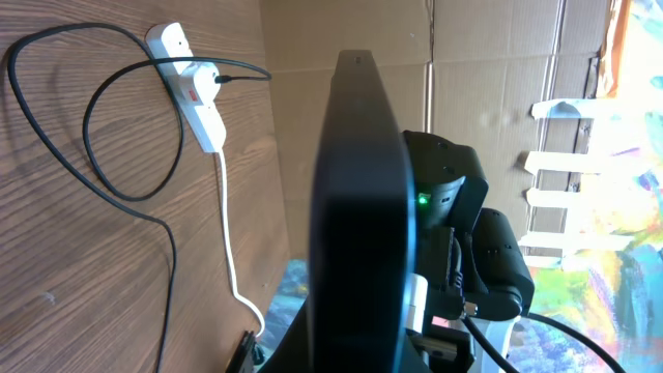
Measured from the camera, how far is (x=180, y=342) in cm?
48.9

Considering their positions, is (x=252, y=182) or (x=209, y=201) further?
(x=252, y=182)

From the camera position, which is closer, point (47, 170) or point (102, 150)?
point (47, 170)

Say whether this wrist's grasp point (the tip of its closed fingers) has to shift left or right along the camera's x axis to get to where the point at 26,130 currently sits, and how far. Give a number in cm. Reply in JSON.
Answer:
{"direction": "left", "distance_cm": 26.0}

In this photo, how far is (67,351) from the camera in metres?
0.31

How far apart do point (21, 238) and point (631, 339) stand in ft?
5.08

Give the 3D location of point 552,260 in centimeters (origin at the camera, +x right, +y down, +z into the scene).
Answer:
(67.6, 22.6, 102.4)

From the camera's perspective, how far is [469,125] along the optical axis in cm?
91.0

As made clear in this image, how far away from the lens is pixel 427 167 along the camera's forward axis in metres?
0.21

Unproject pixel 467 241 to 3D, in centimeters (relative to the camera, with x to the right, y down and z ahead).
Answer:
(9.6, 3.9, 23.9)

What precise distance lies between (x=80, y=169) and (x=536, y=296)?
4.016 ft

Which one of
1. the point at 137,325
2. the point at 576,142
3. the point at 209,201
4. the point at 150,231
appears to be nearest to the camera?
the point at 137,325

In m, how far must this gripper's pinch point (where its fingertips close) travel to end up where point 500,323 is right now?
0.23

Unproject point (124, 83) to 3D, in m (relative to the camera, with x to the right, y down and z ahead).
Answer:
(-0.247, -0.123, 0.396)

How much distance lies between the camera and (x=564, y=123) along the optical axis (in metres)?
0.88

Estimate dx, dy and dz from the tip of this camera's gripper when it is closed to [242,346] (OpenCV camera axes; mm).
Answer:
(-182, 292, 589)

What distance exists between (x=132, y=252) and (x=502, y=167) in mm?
907

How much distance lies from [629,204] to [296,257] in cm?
98.6

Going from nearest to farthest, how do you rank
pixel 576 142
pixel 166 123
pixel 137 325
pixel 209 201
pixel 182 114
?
pixel 137 325 → pixel 166 123 → pixel 182 114 → pixel 209 201 → pixel 576 142

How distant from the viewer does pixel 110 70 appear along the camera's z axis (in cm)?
37.6

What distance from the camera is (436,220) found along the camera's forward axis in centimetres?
21.6

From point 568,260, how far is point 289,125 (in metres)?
0.94

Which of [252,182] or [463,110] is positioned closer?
[252,182]

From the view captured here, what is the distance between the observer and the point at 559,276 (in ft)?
3.41

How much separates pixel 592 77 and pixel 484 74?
260 millimetres

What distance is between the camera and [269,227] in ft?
2.95

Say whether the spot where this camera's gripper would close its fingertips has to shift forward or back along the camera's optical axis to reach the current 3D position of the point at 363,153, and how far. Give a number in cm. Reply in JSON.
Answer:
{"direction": "back", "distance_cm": 3.9}
